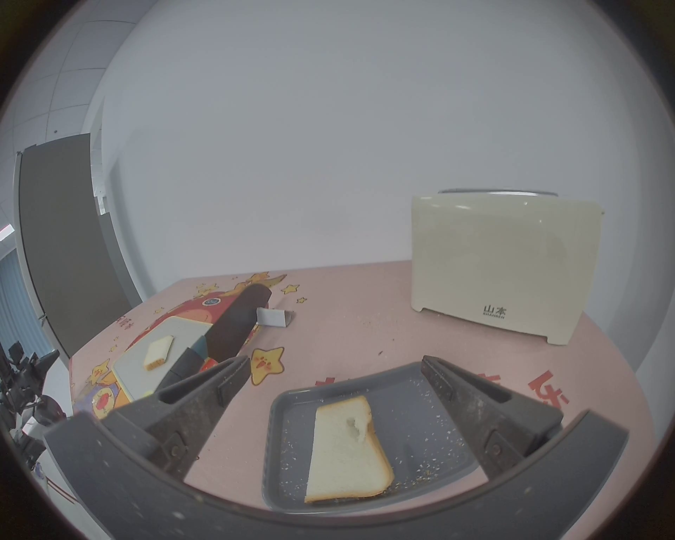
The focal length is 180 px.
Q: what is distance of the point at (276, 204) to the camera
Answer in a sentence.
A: It's 49.0 centimeters away.
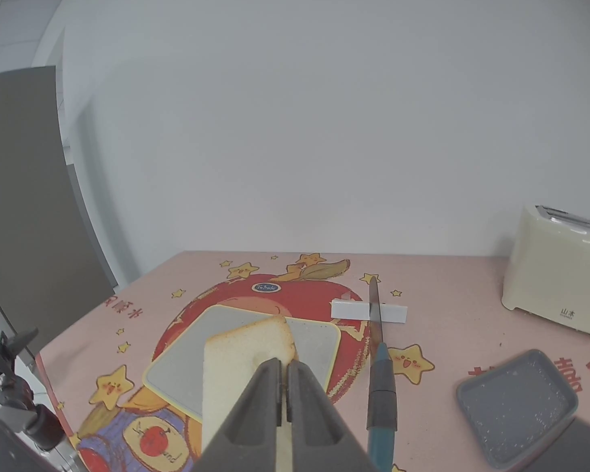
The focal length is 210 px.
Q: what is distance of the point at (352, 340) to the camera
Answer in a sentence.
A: It's 29.7 centimeters away.
